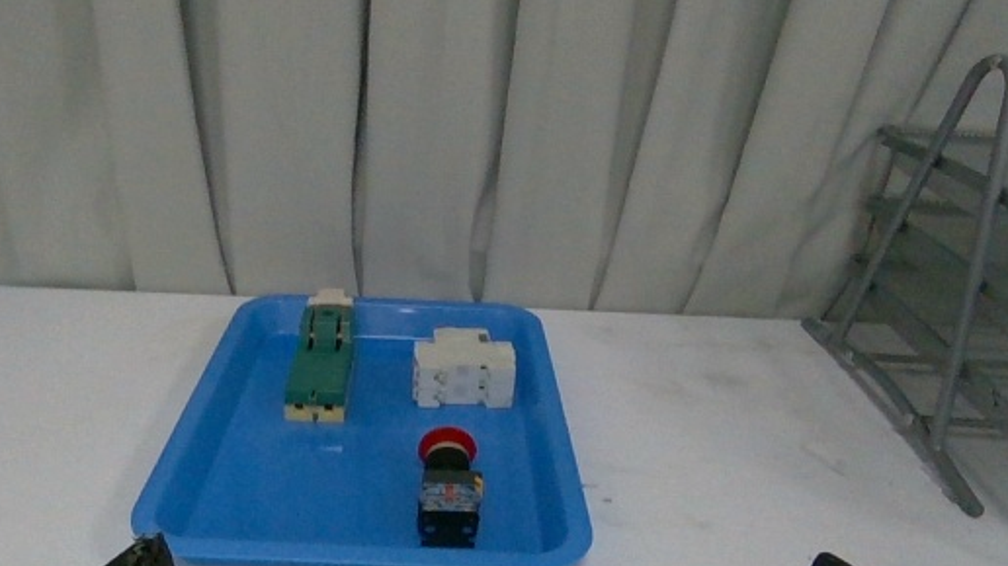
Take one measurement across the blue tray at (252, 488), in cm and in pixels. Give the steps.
Real size ~ 26.2 cm
Opposite edges: (177, 426), (571, 446)
Size in the image = sqrt((571 - 177)**2 + (446 - 426)**2) = 395 px
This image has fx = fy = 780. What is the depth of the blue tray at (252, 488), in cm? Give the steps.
Distance = focal length * real size / size in the image = 780 * 26.2 / 395 = 51.7 cm
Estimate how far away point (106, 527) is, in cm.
47.9
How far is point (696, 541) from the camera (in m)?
0.486
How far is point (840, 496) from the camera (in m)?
0.527
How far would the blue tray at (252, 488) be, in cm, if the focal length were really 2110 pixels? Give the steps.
Distance = focal length * real size / size in the image = 2110 * 26.2 / 395 = 140.0 cm
